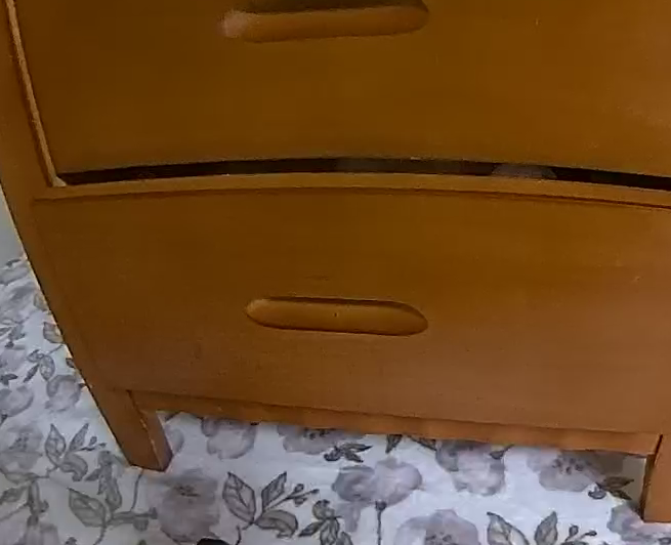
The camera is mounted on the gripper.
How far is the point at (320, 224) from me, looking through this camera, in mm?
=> Roughly 313 millimeters from the viewpoint.
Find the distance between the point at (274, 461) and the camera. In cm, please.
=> Estimated at 49.5 centimeters.
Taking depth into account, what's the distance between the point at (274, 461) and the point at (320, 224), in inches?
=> It's about 10.1 inches.
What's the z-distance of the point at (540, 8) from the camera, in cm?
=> Looks like 24.2 centimeters.
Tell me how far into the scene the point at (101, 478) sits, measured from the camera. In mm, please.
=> It's about 508 millimeters away.
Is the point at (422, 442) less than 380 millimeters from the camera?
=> no
